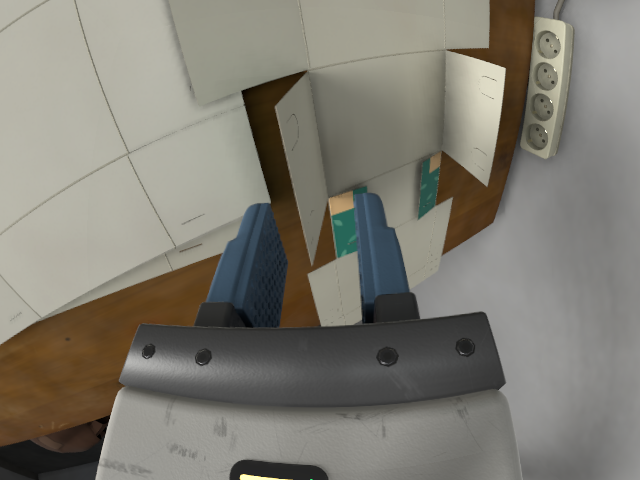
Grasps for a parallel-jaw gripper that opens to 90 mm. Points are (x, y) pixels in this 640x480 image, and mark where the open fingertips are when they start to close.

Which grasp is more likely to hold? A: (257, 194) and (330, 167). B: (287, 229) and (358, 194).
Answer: A

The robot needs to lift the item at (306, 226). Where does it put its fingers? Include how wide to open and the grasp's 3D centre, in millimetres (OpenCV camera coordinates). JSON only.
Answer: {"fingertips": [[256, 184], [326, 155]], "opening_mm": 49, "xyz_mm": [-17, -43, 177]}

